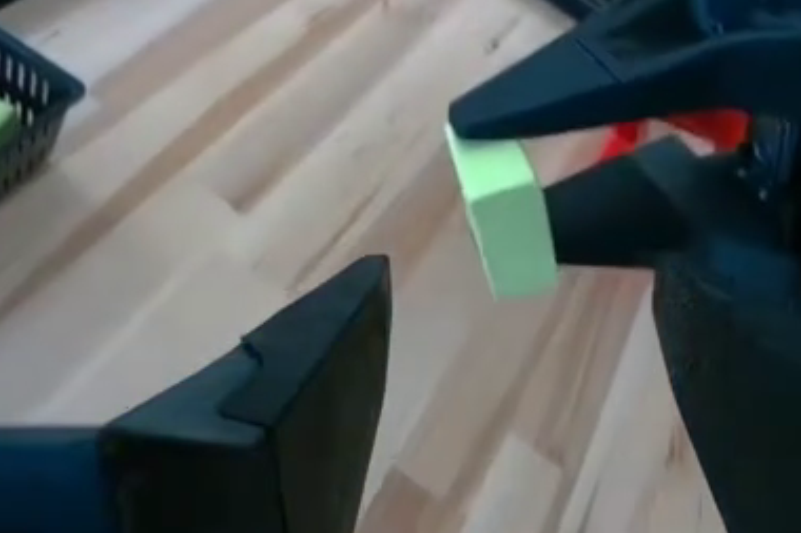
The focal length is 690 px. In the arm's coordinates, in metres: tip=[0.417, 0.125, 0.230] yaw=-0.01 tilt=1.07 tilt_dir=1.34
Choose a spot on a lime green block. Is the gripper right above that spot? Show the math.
Lime green block: pixel (498, 213)
Spot straight below the gripper: below the picture
Offset right in the picture ≈ 0.003 m
Offset up in the picture ≈ 0.027 m
Picture right, in the arm's axes = (cos(yaw), sin(yaw)) = (cos(-0.01), sin(-0.01)) = (1.000, -0.010)
Picture up, in the arm's axes = (-sin(yaw), cos(yaw)) = (0.010, 1.000)
Move = offset right × picture right + offset up × picture up = 0.003 × (1.000, -0.010) + 0.027 × (0.010, 1.000) = (0.003, 0.027) m
Goal = tip + move = (0.417, 0.125) + (0.003, 0.027) = (0.420, 0.152) m
Length of the move = √(0.003² + 0.027²) = 0.027 m
Lined up (within 0.02 m)? 0.027 ≥ 0.02, so no
